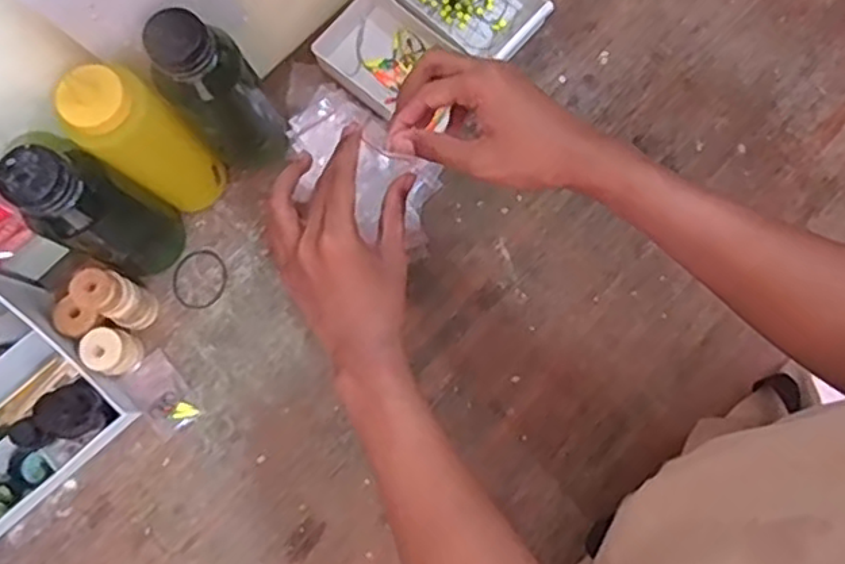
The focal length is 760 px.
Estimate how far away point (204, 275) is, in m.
0.65
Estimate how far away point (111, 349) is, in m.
0.59
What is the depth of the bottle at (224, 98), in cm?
58.1
